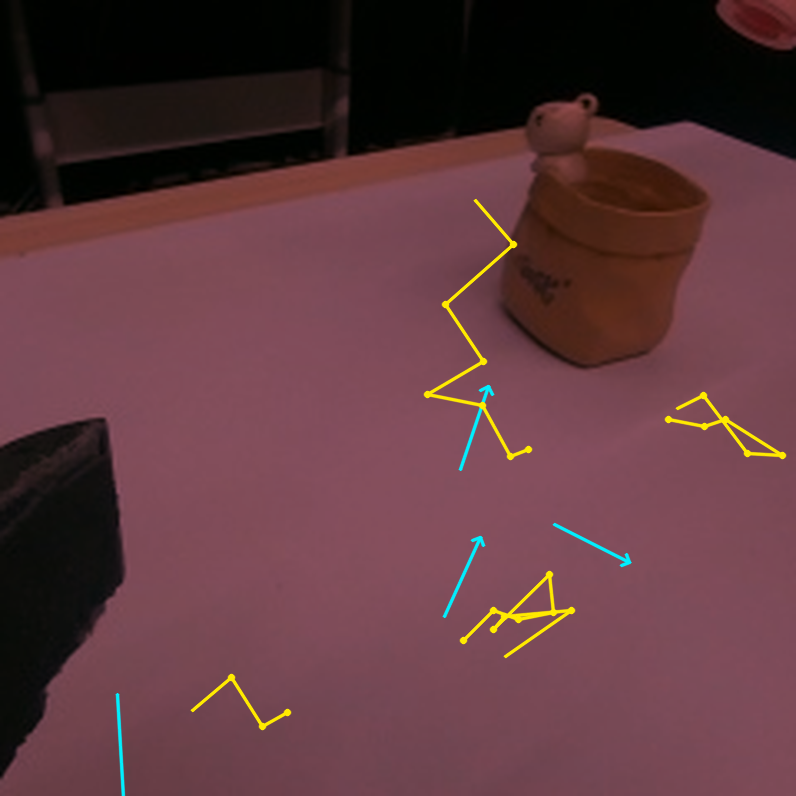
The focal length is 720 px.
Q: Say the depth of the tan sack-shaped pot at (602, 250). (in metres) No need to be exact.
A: 0.30 meters
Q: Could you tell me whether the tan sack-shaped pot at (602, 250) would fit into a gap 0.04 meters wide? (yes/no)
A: No
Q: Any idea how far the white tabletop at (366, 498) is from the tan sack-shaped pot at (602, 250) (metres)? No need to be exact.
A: 0.14 meters
